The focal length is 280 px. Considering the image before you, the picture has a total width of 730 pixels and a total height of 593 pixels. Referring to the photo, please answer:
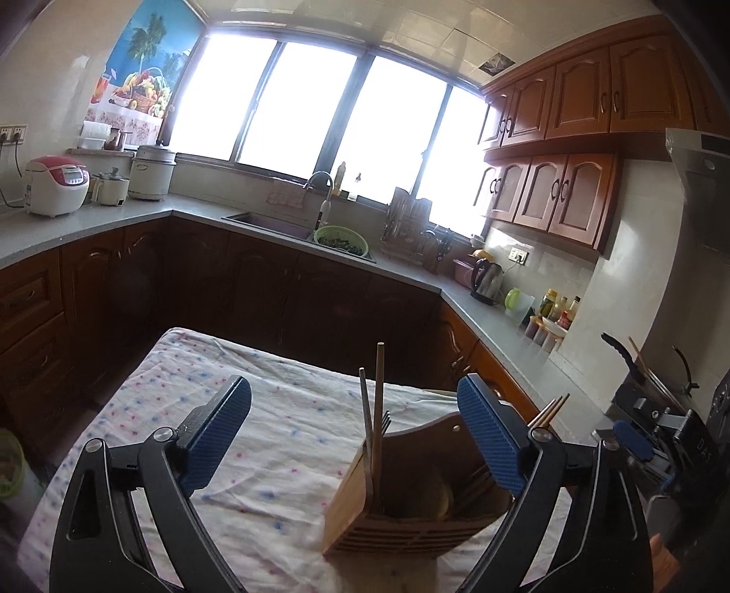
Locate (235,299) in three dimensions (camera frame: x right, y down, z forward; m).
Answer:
(-0.584, -0.003, 1.339)

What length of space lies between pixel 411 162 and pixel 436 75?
2.585ft

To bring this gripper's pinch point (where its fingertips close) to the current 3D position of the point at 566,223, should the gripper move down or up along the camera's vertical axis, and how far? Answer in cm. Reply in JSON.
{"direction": "up", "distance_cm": 35.7}

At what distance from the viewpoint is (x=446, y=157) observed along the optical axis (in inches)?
72.62

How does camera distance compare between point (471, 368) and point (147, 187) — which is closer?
point (471, 368)

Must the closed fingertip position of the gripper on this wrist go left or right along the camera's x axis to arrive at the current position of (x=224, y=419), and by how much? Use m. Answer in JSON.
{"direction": "left", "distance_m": 0.045}

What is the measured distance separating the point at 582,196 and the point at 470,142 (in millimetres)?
1224

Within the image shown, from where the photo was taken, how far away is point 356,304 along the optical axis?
4.525ft

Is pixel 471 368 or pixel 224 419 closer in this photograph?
pixel 224 419

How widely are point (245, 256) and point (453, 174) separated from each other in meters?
1.601

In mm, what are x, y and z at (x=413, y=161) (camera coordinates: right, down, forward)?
(454, -1008, 1849)

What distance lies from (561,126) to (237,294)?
1.757m

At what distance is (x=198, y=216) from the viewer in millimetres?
1186

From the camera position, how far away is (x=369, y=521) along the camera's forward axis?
0.166m

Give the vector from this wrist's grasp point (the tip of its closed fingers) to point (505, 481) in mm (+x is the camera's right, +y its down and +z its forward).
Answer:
(48, 22, -66)

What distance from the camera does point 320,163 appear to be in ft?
5.974

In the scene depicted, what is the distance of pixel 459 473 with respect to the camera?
0.223m

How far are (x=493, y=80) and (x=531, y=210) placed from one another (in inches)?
43.87

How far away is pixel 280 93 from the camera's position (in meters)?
1.624

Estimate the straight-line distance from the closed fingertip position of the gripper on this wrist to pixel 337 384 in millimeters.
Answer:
384

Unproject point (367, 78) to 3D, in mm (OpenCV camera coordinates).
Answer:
(120, -1639, 1614)

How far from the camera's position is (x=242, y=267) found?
1.287 meters

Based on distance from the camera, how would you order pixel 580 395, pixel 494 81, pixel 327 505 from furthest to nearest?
pixel 494 81
pixel 580 395
pixel 327 505

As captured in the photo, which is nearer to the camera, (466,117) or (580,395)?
(580,395)

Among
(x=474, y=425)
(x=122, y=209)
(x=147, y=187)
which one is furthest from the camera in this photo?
(x=147, y=187)

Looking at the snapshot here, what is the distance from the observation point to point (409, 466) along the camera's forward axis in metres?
0.216

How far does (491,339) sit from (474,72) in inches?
74.33
